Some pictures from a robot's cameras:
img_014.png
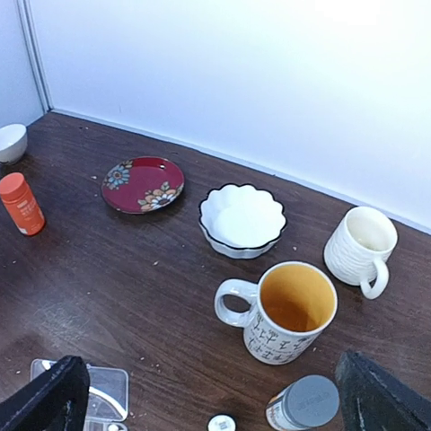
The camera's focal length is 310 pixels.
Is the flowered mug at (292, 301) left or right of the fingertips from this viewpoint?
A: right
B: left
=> A
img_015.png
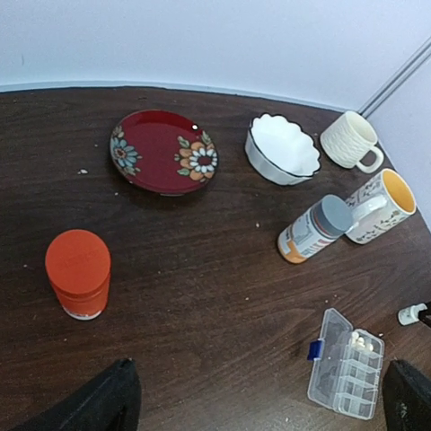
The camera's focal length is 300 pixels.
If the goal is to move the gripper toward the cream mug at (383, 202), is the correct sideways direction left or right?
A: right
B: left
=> A
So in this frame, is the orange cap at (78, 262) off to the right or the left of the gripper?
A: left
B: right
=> A
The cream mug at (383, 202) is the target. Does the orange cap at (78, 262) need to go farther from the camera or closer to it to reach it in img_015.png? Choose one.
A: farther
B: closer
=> A
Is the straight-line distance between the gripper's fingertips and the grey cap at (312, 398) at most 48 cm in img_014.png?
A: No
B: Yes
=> B
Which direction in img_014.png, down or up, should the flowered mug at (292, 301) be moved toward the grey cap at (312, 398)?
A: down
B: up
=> A
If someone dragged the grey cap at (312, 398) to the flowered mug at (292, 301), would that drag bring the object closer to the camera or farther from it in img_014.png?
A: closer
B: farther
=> B
